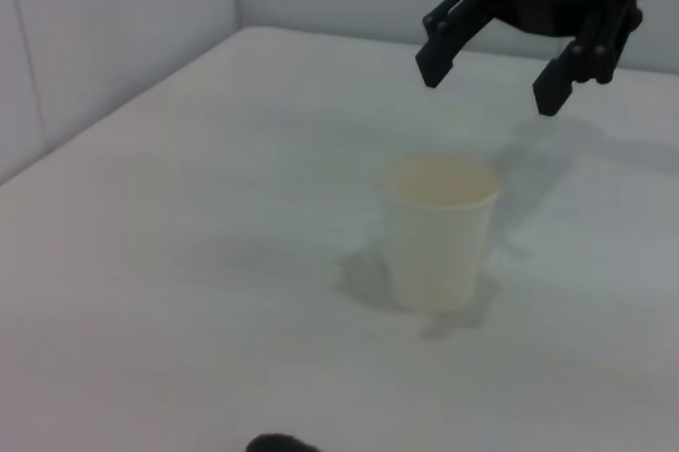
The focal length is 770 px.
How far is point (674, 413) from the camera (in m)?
0.41
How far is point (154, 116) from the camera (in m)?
0.69
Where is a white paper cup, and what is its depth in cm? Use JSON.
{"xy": [441, 195], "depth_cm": 47.4}
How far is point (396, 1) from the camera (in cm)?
88.3
